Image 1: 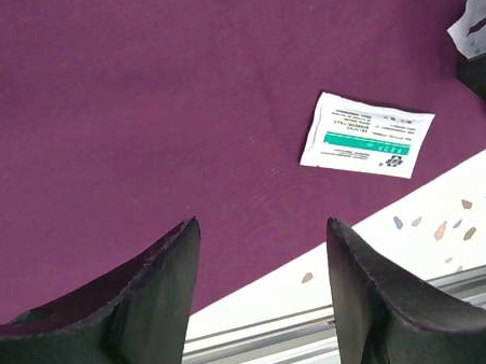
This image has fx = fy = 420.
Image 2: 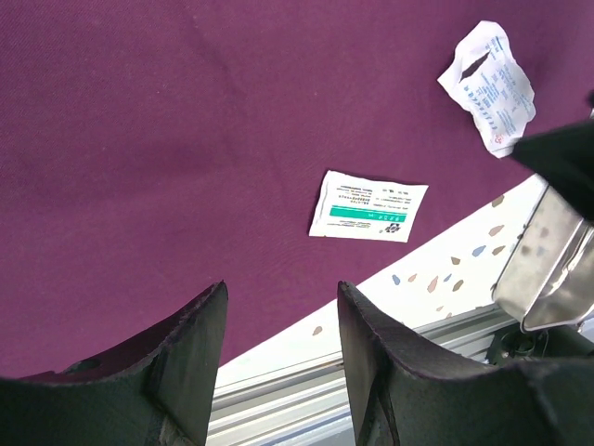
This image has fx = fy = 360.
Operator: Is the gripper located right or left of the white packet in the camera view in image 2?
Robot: Left.
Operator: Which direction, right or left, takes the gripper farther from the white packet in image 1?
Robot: Left.
